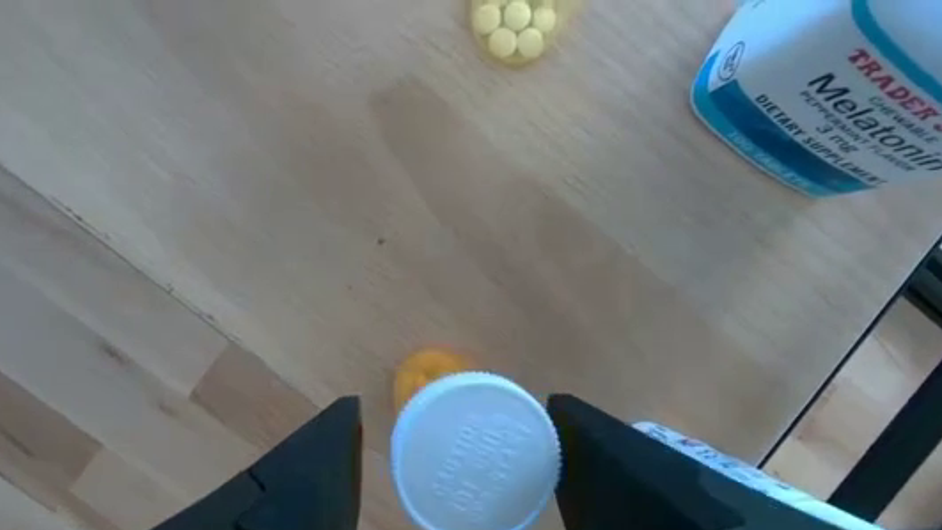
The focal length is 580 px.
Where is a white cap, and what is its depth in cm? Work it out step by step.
Position in the image: (474, 452)
Endpoints: (392, 459), (559, 459)
Apparent span = 559 - 392 = 167 px
Actual span: about 2.5 cm
Distance from the camera = focal length * actual span / apparent span = 580 * 2.5 / 167 = 8.7 cm
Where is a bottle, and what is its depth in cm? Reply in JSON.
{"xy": [829, 87], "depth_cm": 11.0}
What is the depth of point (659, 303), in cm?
15.0
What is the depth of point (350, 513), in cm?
9.0
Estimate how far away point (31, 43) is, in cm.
13.6
